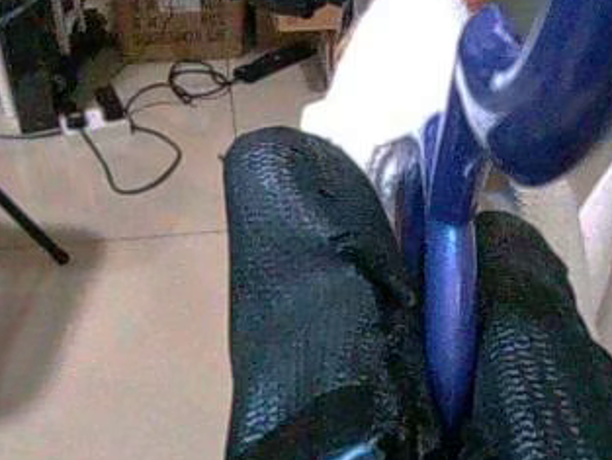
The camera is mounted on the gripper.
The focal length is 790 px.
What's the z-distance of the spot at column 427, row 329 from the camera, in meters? 0.069
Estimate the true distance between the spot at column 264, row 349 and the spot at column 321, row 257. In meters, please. 0.009
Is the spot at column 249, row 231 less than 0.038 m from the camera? No
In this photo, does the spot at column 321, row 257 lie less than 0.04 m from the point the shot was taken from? No
